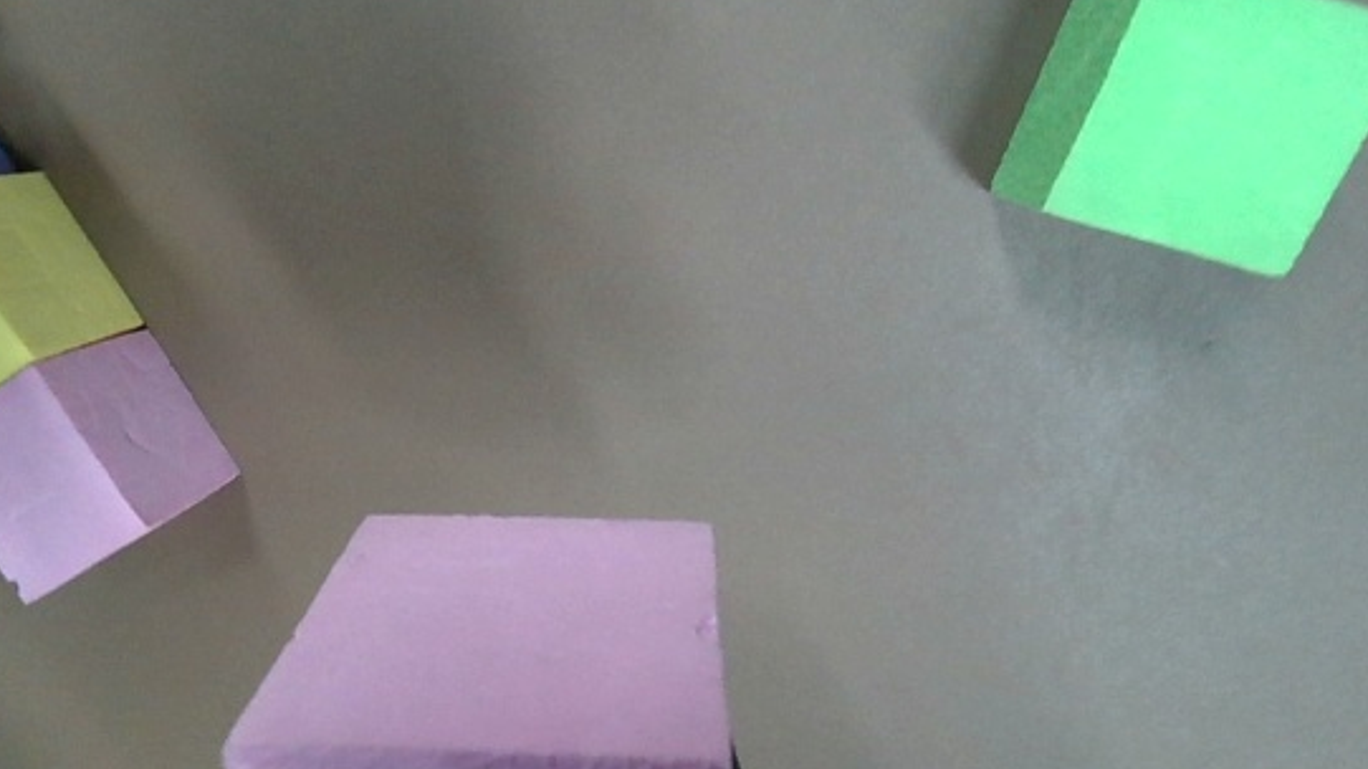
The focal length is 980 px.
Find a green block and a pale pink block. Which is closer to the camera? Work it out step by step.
Green block: pixel (1199, 115), depth: about 22.2 cm
Pale pink block: pixel (94, 443), depth: about 30.8 cm
Depths: 22.2 < 30.8
Closer to the camera: green block
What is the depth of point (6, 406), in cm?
30.6
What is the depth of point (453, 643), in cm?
13.5
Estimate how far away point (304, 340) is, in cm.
34.6
